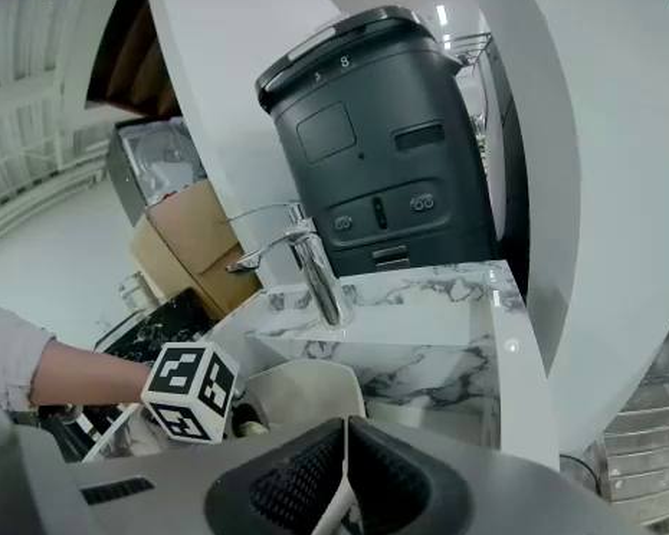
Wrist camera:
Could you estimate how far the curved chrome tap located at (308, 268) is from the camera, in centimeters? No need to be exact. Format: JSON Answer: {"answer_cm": 28}
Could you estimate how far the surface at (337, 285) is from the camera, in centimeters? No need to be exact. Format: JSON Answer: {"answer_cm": 29}
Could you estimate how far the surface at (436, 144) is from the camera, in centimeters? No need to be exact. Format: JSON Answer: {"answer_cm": 48}
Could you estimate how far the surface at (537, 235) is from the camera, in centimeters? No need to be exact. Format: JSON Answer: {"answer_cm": 33}
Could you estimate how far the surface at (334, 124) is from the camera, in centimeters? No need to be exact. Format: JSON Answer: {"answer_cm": 55}
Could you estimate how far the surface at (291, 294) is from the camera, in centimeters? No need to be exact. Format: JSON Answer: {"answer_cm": 40}
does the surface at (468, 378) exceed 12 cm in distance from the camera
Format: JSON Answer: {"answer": true}
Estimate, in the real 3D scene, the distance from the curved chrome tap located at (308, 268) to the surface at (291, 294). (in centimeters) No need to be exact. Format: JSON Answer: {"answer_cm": 14}
